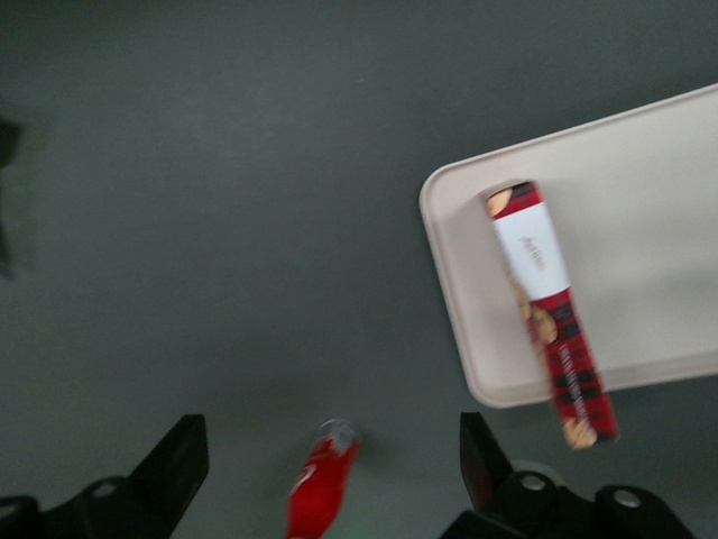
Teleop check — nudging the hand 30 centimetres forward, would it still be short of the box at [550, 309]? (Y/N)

N

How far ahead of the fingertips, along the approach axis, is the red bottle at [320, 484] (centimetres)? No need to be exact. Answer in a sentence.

Moving straight along its axis, the tool tip reaches the level of the red bottle at [320, 484] after 24 centimetres.

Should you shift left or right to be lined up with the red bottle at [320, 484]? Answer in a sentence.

Relative to the end effector, the red bottle at [320, 484] falls on the left.

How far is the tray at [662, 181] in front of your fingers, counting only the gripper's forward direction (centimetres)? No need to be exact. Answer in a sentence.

Projected onto the approach axis, the distance from the fingertips to the tray at [662, 181] comes to 24 centimetres.

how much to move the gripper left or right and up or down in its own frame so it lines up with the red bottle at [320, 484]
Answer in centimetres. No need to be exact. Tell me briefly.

It's 3 centimetres left and 20 centimetres down.

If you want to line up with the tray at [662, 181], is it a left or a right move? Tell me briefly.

Measured against the claw, the tray at [662, 181] lies right.

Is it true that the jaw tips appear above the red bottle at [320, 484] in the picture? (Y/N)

Y.

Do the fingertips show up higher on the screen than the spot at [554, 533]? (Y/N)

Y.

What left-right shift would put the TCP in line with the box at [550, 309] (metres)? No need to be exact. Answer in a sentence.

Compared with the fingertips, the box at [550, 309] sits off to the side by 0.17 metres right.

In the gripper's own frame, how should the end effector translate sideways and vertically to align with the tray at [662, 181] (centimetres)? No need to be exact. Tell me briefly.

It's 28 centimetres right and 10 centimetres up.

